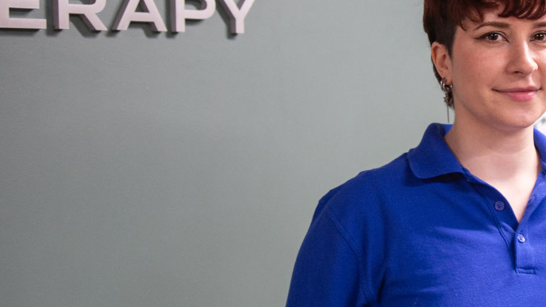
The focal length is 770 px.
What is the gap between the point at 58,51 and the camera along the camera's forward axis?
6.12 ft

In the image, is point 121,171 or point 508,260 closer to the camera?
point 508,260

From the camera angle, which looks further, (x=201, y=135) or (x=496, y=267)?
(x=201, y=135)

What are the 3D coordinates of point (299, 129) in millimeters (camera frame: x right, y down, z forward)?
(75, -66, 2108)

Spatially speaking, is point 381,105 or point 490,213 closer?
point 490,213

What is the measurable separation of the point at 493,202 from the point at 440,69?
23 centimetres

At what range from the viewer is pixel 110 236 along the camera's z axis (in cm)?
192

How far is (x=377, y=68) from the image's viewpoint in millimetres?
2214

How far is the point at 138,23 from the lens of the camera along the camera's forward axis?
194 centimetres

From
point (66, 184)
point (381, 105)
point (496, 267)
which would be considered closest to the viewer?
point (496, 267)

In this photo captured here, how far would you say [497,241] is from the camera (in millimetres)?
1080

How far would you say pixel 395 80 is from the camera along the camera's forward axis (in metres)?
2.24

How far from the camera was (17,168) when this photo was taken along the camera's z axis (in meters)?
1.84

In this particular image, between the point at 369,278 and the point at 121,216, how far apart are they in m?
0.97

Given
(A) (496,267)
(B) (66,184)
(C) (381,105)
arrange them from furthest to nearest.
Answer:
(C) (381,105) > (B) (66,184) > (A) (496,267)

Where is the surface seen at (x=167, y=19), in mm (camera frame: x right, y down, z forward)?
(-258, -333, 1964)

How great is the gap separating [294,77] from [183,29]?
0.33 m

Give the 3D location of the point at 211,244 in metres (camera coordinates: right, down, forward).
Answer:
(-0.15, 0.23, 2.02)

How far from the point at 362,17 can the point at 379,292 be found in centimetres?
123

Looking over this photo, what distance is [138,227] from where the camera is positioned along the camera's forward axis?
6.39ft

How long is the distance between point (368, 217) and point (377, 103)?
1.14 m

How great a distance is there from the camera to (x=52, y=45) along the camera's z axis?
186 cm

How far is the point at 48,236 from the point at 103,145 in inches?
9.5
